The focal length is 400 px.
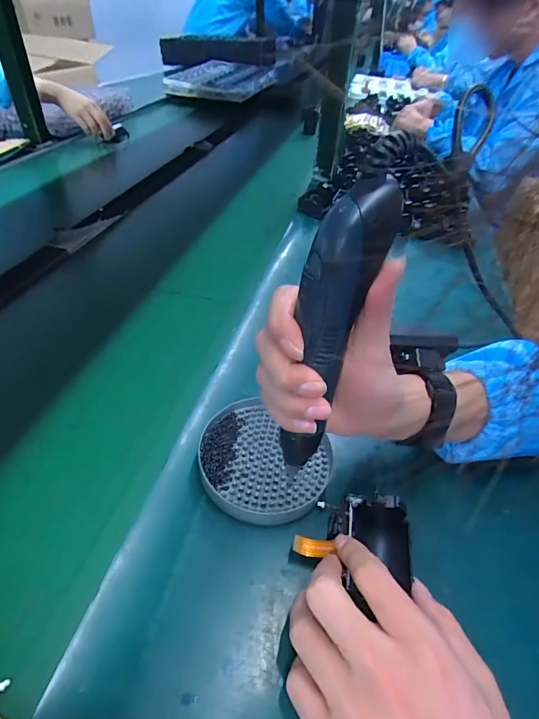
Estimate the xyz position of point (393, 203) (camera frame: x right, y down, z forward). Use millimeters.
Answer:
(63, -80, 207)

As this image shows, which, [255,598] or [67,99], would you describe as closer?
[255,598]

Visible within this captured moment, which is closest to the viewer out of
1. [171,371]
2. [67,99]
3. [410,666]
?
[410,666]

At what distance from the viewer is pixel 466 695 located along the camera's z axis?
0.641 feet

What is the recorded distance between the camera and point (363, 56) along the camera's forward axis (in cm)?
196.9

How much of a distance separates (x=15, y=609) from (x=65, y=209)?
93.8 centimetres

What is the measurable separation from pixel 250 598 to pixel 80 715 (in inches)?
4.43

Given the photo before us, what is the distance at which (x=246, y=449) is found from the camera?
0.356 meters

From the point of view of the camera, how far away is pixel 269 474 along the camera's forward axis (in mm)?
341

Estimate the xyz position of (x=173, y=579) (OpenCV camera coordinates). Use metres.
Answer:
(-0.067, 0.153, 0.282)

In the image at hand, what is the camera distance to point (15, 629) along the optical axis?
0.850 ft

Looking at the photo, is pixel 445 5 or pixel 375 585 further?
pixel 445 5

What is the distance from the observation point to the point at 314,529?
32.1cm

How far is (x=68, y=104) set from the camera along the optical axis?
3.196 ft

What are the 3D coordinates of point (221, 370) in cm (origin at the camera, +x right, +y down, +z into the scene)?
(-5.2, 1.2, 43.4)

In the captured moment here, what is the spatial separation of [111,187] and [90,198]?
8.1cm

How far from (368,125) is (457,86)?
0.812 meters

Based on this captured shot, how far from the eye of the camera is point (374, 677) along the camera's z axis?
19.7 centimetres

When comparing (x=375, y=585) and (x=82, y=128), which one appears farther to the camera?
(x=82, y=128)

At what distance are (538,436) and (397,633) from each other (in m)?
0.222

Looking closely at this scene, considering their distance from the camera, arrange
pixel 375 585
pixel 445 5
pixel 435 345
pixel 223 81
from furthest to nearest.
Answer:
pixel 445 5 → pixel 223 81 → pixel 435 345 → pixel 375 585

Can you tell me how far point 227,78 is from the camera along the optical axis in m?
1.473

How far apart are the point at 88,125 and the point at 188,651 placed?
45.55 inches
